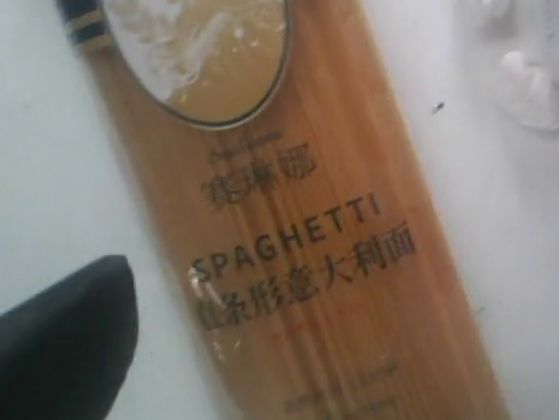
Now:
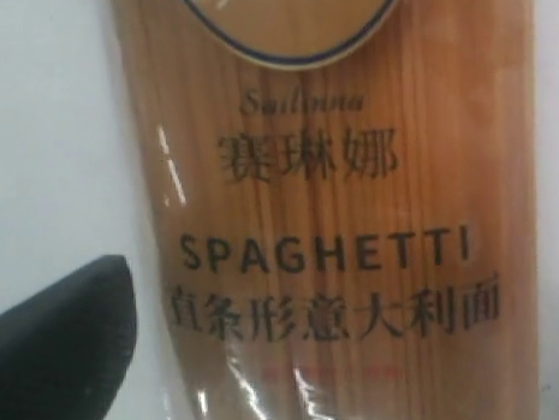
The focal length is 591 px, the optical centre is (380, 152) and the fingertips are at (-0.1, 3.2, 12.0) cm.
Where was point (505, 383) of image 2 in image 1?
[436, 295]
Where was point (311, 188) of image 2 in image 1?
[267, 198]
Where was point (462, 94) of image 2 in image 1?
[344, 109]
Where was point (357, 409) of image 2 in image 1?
[340, 343]
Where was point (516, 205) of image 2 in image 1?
[402, 170]
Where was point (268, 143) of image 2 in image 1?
[232, 178]
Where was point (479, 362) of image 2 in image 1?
[411, 284]
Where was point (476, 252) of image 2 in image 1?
[384, 207]
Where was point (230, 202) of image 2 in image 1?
[218, 225]
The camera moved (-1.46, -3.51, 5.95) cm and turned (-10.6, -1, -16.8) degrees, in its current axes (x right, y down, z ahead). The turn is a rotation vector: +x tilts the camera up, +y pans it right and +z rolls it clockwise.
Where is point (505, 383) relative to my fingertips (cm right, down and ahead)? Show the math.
Same point in image 1: (436, 295)
Lens distortion: small
With the camera's turn undone = (436, 295) rotated by (10.6, 1, 16.8) degrees = (418, 196)
Shift in y = 196 - 383 = -187 px
Pixels from centre = 196 - 152 = 44 px
Depth = (focal length × move down - pixels from centre × move ahead) / shift = (591 × (-3.51) - 44 × 5.95) / (-187) = (-2074.41 - 261.8) / (-187) = -2336.21 / (-187) = 12.5 cm
Right of the camera = (x - centre x) × depth / focal length = (505 - 380) × 12.5 / 591 = 2.6 cm
Down from the camera = (y - centre y) × depth / focal length = (383 - 152) × 12.5 / 591 = 4.9 cm
Offset = (right, down, depth) - fingertips = (2.6, 4.9, 12.5) - (-0.1, 3.2, 12.0) = (2.7, 1.7, 0.5) cm
Between the fingers? maybe
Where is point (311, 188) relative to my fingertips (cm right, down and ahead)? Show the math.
Same point in image 1: (267, 198)
Lens distortion: small
With the camera's turn undone = (267, 198) rotated by (10.6, 1, 16.8) degrees = (284, 57)
Shift in y = 57 - 188 = -131 px
Pixels from centre = 57 - 152 = -95 px
Depth = (focal length × move down - pixels from centre × move ahead) / shift = (591 × (-3.51) - (-95) × 5.95) / (-131) = (-2074.41 - (-565.25)) / (-131) = -1509.16 / (-131) = 11.5 cm
Right of the camera = (x - centre x) × depth / focal length = (311 - 380) × 11.5 / 591 = -1.3 cm
Down from the camera = (y - centre y) × depth / focal length = (188 - 152) × 11.5 / 591 = 0.7 cm
Offset = (right, down, depth) - fingertips = (-1.3, 0.7, 11.5) - (-0.1, 3.2, 12.0) = (-1.2, -2.5, -0.5) cm
Between the fingers? no
